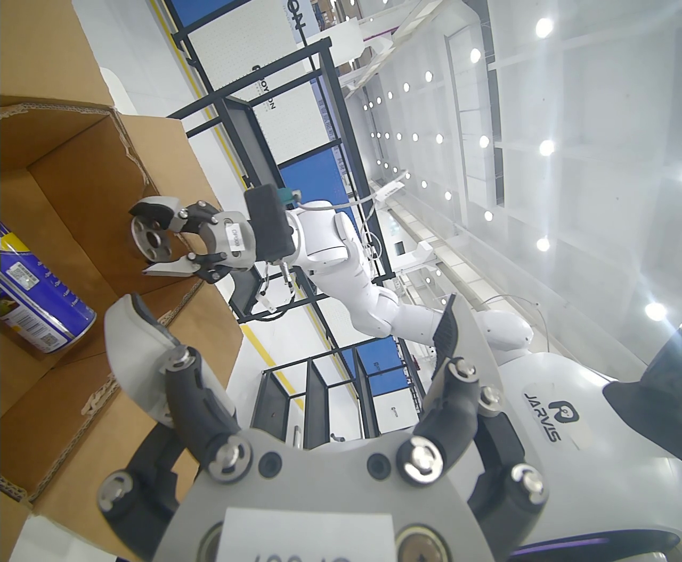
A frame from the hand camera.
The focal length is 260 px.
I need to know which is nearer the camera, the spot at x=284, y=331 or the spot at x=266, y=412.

the spot at x=266, y=412

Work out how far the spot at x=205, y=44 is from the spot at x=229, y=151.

0.95 m

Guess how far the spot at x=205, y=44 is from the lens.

2.23 m

